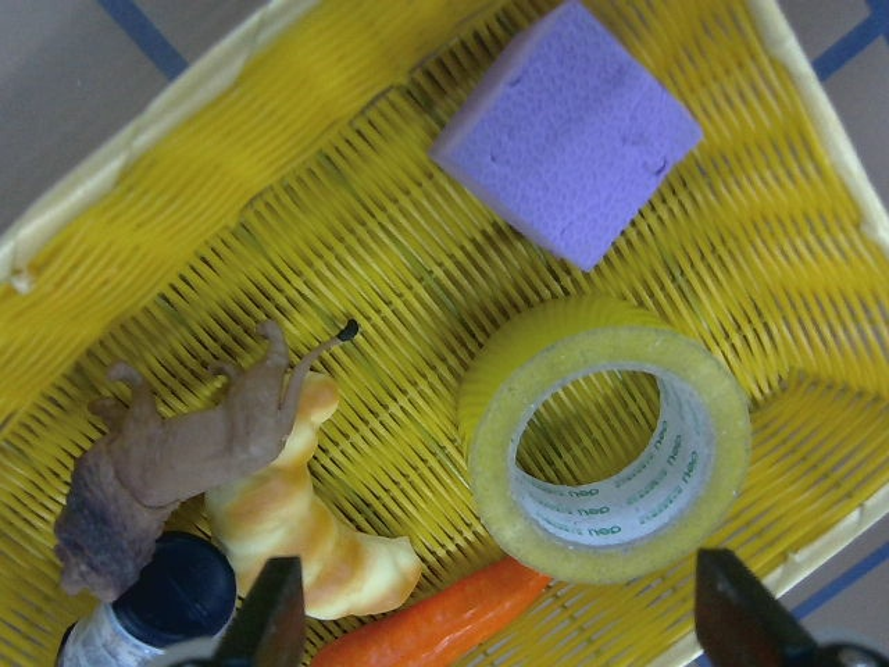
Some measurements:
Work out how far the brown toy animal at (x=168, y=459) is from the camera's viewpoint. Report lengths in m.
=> It's about 0.224 meters away.
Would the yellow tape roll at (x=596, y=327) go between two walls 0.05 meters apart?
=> no
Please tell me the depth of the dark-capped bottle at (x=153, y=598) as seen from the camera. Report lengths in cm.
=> About 23.1 centimeters.
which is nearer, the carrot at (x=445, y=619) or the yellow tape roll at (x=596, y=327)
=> The yellow tape roll, I think.
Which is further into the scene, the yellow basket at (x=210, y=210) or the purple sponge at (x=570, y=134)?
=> Farther: the yellow basket
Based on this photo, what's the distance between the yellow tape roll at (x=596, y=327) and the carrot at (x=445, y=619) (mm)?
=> The distance is about 156 millimeters.
